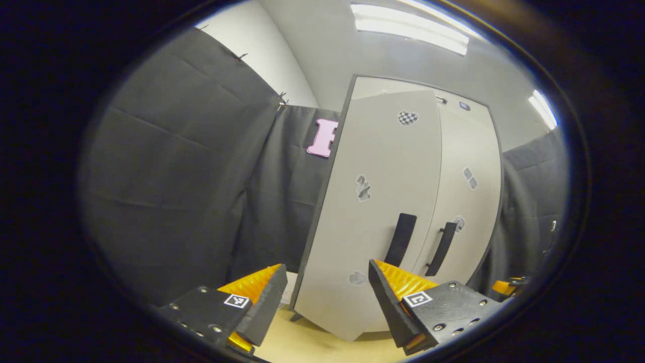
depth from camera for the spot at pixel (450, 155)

Somewhere near 13.3 in.

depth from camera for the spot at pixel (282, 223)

Somewhere near 40.4 in.

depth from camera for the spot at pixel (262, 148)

Somewhere near 45.3 in.

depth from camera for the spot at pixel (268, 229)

Somewhere near 39.9 in.

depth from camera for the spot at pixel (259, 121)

Somewhere near 43.0 in.

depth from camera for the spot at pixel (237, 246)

Somewhere near 38.6 in.

